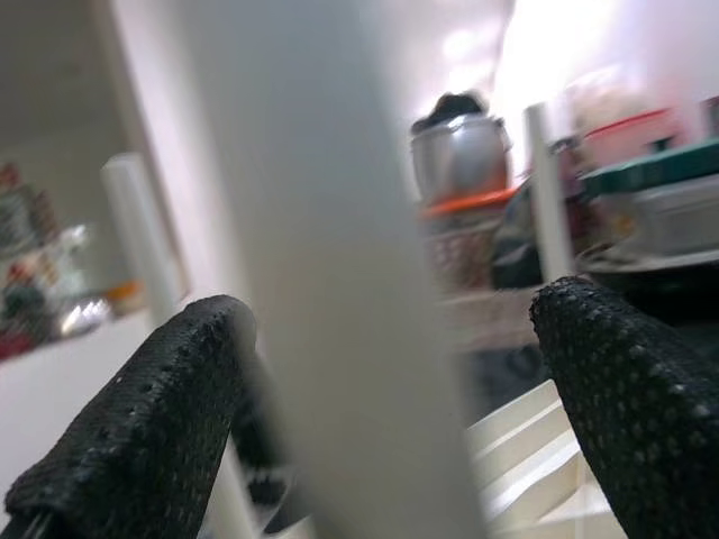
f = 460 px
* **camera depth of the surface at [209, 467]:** 0.079 metres
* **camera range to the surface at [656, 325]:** 0.073 metres
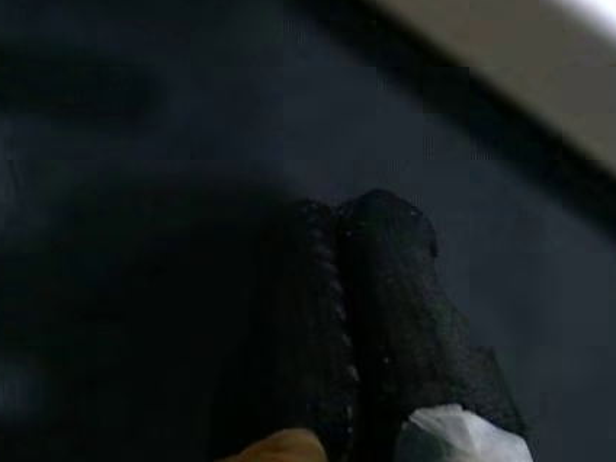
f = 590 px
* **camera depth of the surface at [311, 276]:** 0.067 metres
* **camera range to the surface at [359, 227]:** 0.077 metres
